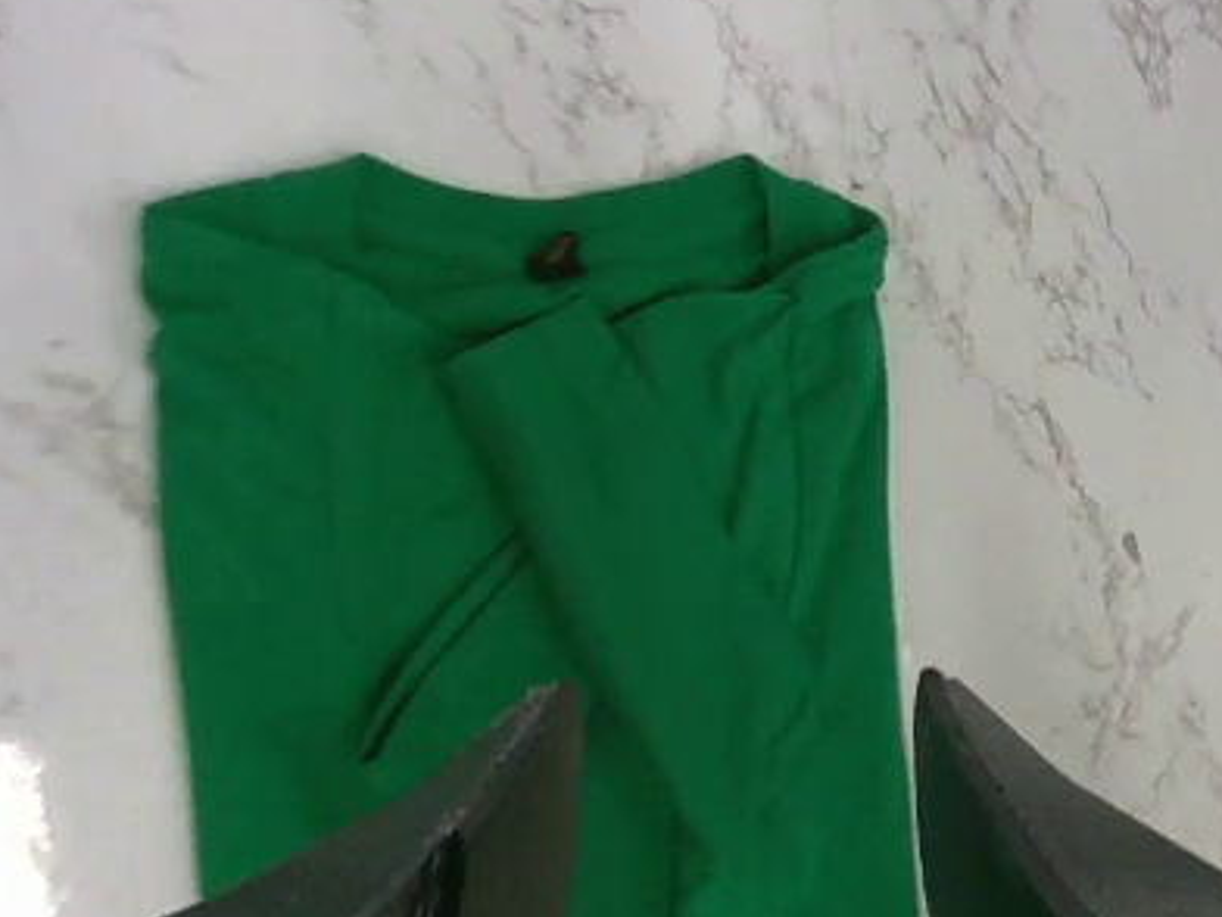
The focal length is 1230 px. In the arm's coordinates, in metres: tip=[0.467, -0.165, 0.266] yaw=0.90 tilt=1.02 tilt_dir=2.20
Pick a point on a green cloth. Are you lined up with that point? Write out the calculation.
Green cloth: pixel (466, 481)
Spot straight below the gripper: (435, 681)
Error right in the picture ≈ 0.008 m
Error up in the picture ≈ 0.062 m
Picture right, in the arm's axes = (cos(yaw), sin(yaw)) = (cos(0.90), sin(0.90)) = (0.622, 0.783)
Picture up, in the arm's axes = (-sin(yaw), cos(yaw)) = (-0.783, 0.622)
Move = error right × picture right + error up × picture up = 0.008 × (0.622, 0.783) + 0.062 × (-0.783, 0.622) = (-0.044, 0.045) m
Goal = tip + move = (0.467, -0.165) + (-0.044, 0.045) = (0.423, -0.120) m
Length of the move = √((-0.044)² + 0.045²) = 0.063 m
Lined up (within 0.02 m)? 0.063 ≥ 0.02, so no
